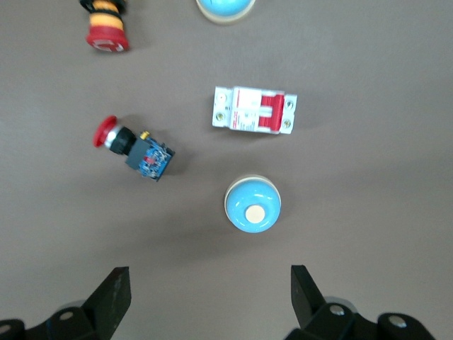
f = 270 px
1. How far ahead of the fingertips is the breaker near 254,110, measured along the gripper's pointing direction?
8.4 centimeters
2. What translation, sideways and vertical only, points the jaws at the breaker near 254,110?
right by 3.4 centimeters, up by 10.2 centimeters
